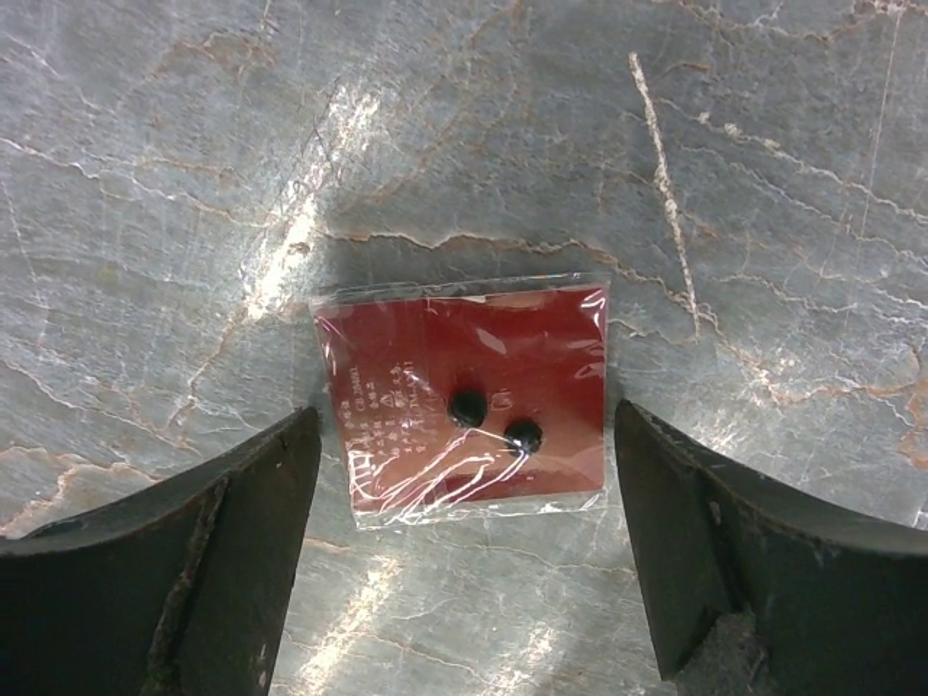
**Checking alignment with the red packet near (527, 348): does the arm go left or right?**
right

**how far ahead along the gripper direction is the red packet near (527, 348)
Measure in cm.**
roughly 1.0 cm

